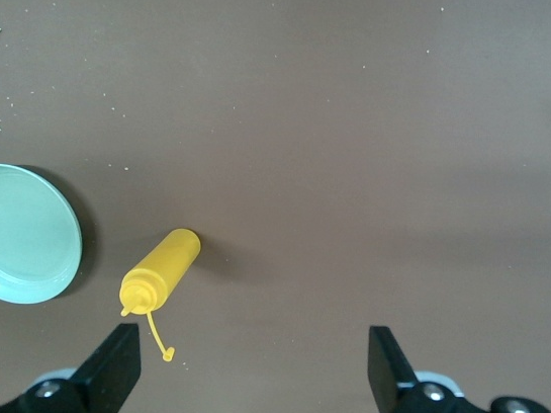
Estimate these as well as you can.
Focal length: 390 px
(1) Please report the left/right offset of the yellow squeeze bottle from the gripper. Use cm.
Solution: left 11.9
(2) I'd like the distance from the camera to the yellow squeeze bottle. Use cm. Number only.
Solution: 38.4
